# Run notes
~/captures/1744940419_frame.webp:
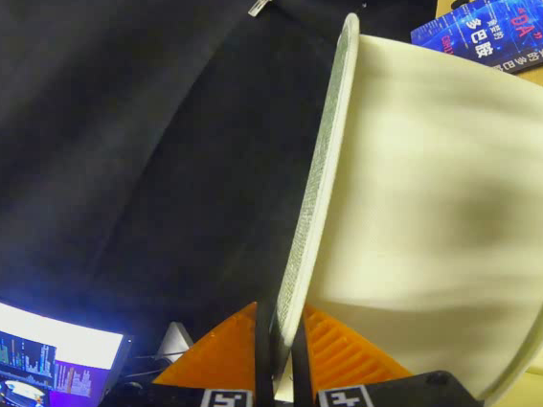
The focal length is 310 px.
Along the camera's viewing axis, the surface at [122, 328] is 69.3 centimetres out.
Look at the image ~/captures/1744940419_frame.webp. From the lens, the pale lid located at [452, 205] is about 14.9 centimetres away.
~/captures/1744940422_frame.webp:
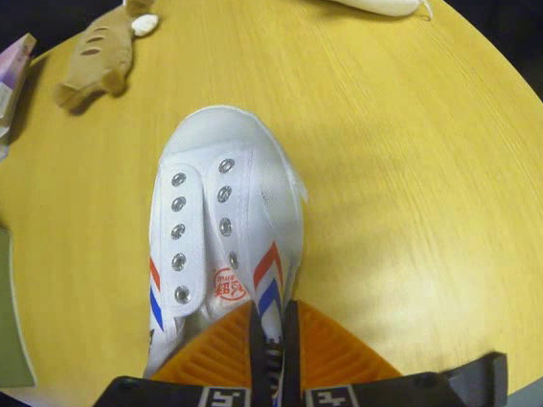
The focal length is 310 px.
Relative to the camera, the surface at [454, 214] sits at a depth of 22.5 centimetres.
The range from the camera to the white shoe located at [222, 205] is 14.6 centimetres.
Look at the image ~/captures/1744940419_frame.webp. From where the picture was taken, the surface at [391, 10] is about 64.6 centimetres away.
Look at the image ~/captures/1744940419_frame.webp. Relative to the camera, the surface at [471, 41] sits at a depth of 34.3 centimetres.
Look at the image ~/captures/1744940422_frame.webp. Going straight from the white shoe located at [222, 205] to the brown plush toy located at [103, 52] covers 36.9 centimetres.
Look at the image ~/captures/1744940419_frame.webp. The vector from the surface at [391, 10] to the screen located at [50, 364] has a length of 133.1 centimetres.
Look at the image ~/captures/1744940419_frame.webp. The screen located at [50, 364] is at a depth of 49.2 centimetres.
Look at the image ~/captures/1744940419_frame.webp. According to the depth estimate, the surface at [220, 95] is 68.2 centimetres from the camera.
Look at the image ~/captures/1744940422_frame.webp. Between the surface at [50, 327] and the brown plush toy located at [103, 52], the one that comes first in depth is the surface at [50, 327].
